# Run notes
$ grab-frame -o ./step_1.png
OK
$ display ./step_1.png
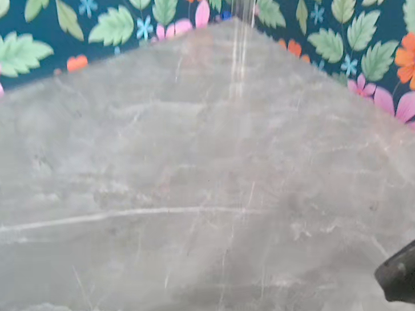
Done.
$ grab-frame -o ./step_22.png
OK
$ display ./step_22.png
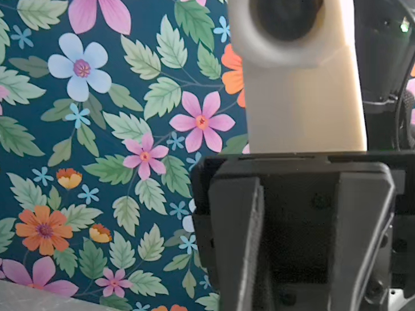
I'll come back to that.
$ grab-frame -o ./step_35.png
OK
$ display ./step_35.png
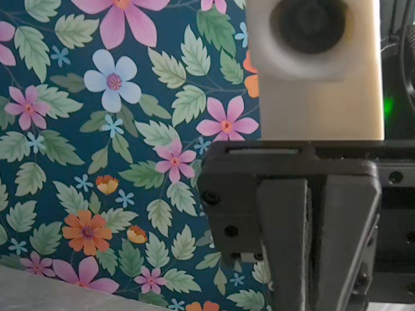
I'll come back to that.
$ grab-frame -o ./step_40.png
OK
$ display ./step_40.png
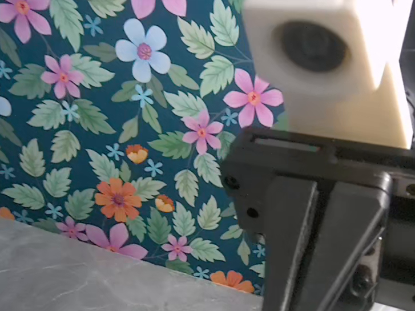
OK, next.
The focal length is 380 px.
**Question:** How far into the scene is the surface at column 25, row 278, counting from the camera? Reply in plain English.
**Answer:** From the lens, the surface at column 25, row 278 is about 0.655 m away.

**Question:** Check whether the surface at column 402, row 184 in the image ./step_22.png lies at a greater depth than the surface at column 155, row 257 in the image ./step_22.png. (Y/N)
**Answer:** N

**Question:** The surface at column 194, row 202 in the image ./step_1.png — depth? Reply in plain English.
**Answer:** The range from the camera to the surface at column 194, row 202 in the image ./step_1.png is 0.449 m.

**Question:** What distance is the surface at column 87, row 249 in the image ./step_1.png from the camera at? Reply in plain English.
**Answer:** The camera sees the surface at column 87, row 249 in the image ./step_1.png at a depth of 0.401 m.

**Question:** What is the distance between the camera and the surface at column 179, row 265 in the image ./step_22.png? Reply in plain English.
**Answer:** The z-distance from the camera to the surface at column 179, row 265 in the image ./step_22.png is 0.739 m.

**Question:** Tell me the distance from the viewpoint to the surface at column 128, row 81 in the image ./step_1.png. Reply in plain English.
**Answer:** The distance between the lens and the surface at column 128, row 81 in the image ./step_1.png is 0.615 m.

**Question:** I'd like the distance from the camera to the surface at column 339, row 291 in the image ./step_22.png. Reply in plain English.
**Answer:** The surface at column 339, row 291 in the image ./step_22.png has a depth from the camera of 0.107 m.

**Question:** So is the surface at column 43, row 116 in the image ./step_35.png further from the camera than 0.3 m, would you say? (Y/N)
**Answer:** Y

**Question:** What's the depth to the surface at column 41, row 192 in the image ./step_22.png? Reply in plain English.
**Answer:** Seen from the camera, the surface at column 41, row 192 in the image ./step_22.png lies at a depth of 0.715 m.

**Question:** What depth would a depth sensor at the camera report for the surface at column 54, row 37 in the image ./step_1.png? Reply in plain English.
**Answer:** The estimated depth of the surface at column 54, row 37 in the image ./step_1.png from the camera is 0.628 m.

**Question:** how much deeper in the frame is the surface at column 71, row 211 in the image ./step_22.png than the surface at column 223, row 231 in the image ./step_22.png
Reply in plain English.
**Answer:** The distance from the camera to the surface at column 71, row 211 in the image ./step_22.png exceeds that to the surface at column 223, row 231 in the image ./step_22.png by 0.575 m.

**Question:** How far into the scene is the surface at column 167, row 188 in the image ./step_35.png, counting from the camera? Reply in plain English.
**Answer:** In camera coordinates, the surface at column 167, row 188 in the image ./step_35.png has a depth of 0.731 m.

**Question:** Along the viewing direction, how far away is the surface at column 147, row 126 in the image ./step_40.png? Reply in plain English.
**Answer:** From where the picture was taken, the surface at column 147, row 126 in the image ./step_40.png is about 0.746 m away.

